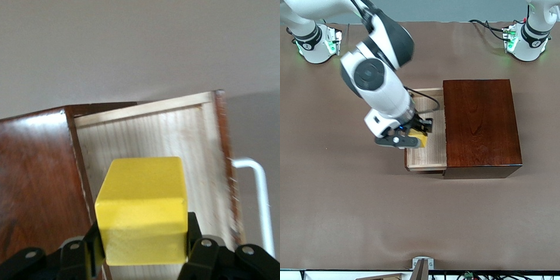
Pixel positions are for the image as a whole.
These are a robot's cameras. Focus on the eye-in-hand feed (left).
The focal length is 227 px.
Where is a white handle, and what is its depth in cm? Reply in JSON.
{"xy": [263, 199], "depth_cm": 38.2}
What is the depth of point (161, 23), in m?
0.373
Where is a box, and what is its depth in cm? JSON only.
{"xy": [20, 186], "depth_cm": 21.9}
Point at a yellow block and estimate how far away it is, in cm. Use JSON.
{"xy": [143, 210], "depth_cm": 12.5}
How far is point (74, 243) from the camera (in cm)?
11.6
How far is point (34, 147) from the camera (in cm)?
20.8
